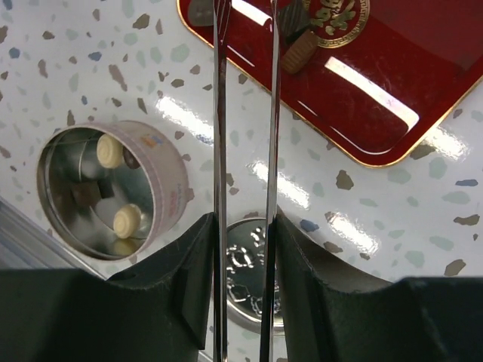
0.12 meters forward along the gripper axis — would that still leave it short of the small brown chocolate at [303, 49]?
yes

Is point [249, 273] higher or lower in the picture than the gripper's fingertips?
lower

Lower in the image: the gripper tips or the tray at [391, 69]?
the gripper tips

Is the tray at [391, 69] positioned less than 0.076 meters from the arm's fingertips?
no

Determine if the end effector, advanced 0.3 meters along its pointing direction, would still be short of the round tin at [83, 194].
no

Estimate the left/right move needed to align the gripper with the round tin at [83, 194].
left 0.181 meters

